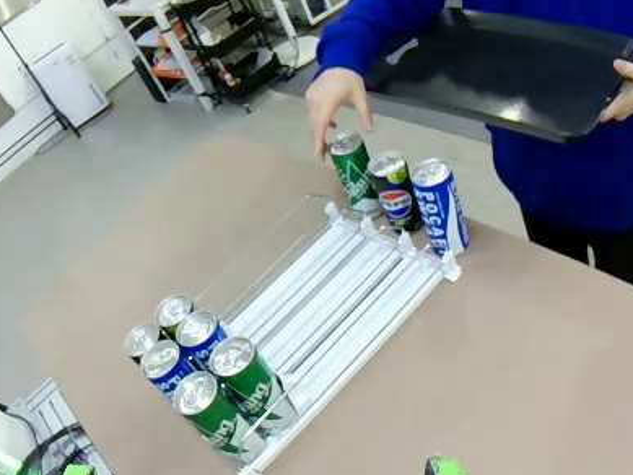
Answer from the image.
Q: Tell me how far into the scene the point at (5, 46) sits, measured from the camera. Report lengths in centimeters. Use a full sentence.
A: From the viewpoint of this photo, the point at (5, 46) is 373.8 centimeters away.
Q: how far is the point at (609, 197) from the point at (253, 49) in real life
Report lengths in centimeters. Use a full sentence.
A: The point at (609, 197) lies at a distance from the point at (253, 49) of about 290.9 centimeters.
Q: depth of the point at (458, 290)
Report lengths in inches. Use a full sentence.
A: In camera coordinates, the point at (458, 290) has a depth of 29.3 inches.
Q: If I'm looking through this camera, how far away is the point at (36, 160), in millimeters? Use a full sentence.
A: The depth of the point at (36, 160) is 3990 millimeters.
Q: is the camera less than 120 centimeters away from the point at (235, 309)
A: yes
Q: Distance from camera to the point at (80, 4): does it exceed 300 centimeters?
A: yes
